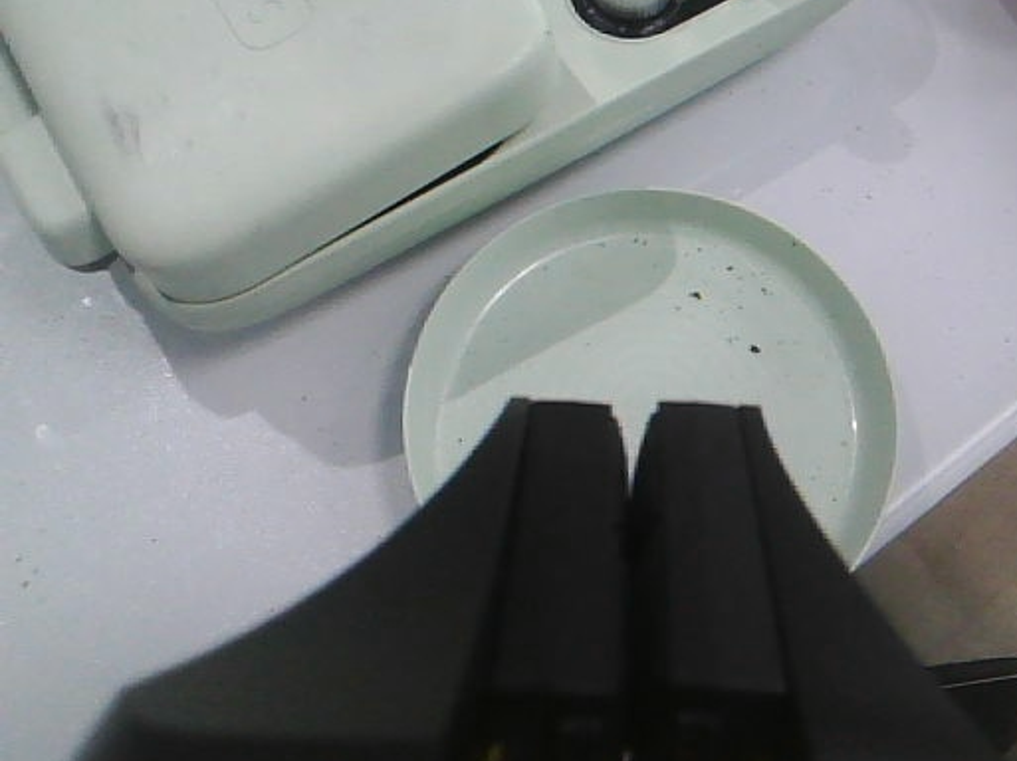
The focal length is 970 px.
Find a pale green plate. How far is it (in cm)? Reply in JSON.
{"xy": [627, 300], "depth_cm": 40.1}
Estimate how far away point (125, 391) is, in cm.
38.0
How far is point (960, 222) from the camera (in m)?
0.432
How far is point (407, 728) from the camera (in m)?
0.061
